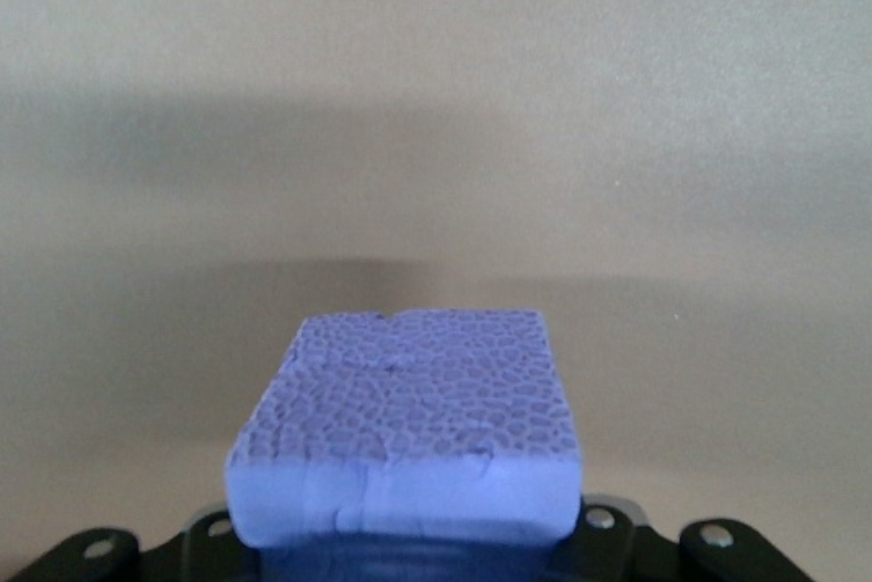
Set the gripper width for the purple block near x=419, y=421: how wide is it in cm? Roughly is fine. Say it as you would aloud. Answer: Six centimetres
How far off is the purple block near x=419, y=421 from whoever took this picture in cm? Roughly is fine. Say it as you would aloud. Answer: Eleven centimetres
